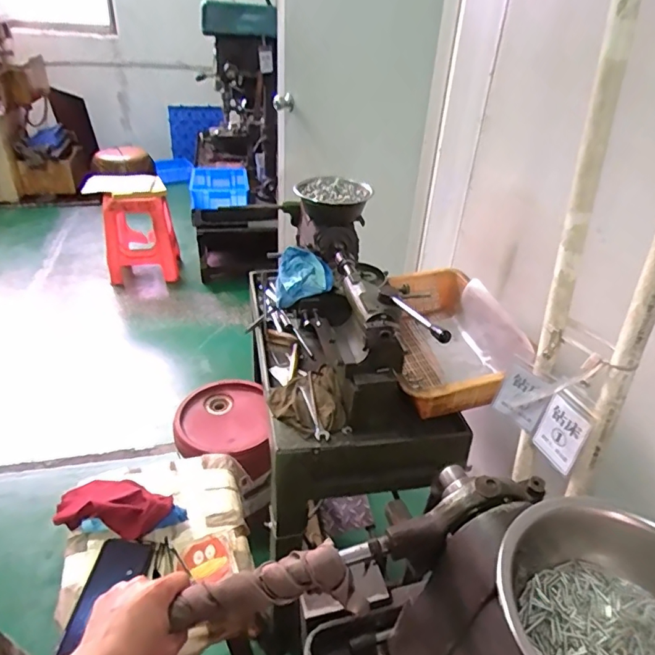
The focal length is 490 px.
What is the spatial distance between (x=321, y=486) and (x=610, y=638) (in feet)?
1.986

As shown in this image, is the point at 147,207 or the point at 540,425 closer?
the point at 540,425

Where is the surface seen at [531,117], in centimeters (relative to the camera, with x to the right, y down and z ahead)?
(46.0, -47.4, 110.7)

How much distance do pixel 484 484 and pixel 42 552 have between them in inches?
57.88

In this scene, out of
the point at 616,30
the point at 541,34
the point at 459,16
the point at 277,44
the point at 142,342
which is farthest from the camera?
the point at 142,342

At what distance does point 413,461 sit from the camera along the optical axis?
932 mm

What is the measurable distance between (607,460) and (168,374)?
6.788 ft

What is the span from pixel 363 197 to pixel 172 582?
2.797ft

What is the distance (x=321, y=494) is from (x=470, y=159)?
971 millimetres

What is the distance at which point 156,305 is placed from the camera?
2655 mm

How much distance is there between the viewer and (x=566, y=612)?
0.382 m

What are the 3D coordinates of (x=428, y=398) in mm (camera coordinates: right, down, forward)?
(182, 127, 882)

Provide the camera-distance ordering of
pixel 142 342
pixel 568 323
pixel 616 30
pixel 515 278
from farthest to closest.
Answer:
pixel 142 342 > pixel 515 278 > pixel 568 323 > pixel 616 30

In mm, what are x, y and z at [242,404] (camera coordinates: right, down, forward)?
(-258, 234, 1489)

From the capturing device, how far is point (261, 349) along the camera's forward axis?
1.126 metres

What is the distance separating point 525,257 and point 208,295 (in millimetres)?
1962

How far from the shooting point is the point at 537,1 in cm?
102.0

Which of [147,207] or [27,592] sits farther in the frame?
[147,207]

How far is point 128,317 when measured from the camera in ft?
8.972

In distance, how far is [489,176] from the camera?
1280mm

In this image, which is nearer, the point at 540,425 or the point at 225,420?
the point at 540,425

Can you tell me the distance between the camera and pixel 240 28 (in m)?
2.127

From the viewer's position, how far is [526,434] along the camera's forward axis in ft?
2.216
